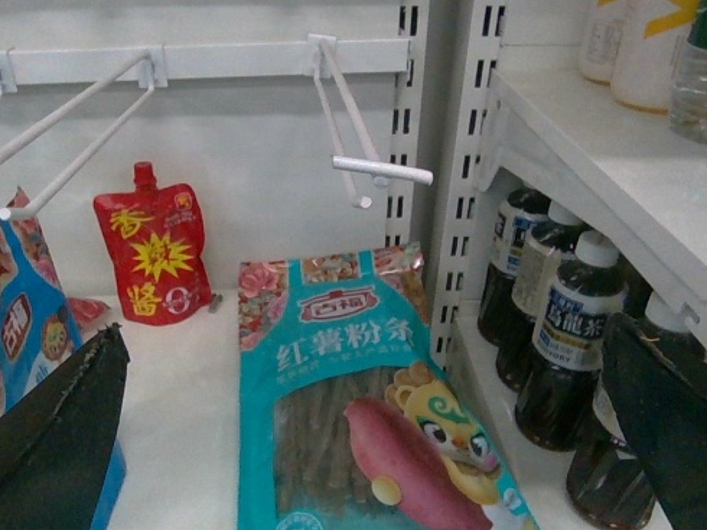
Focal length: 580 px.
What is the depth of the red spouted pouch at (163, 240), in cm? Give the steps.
Actual span ≈ 9.4 cm
Endpoints: (109, 255), (204, 229)
Span in the image = √((204 - 109)² + (255 - 229)²) = 98 px
Depth = focal length · actual span / span in the image = 580 · 9.4 / 98 = 55.6 cm
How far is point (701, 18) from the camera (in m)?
0.367
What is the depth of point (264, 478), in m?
0.420
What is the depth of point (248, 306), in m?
0.602
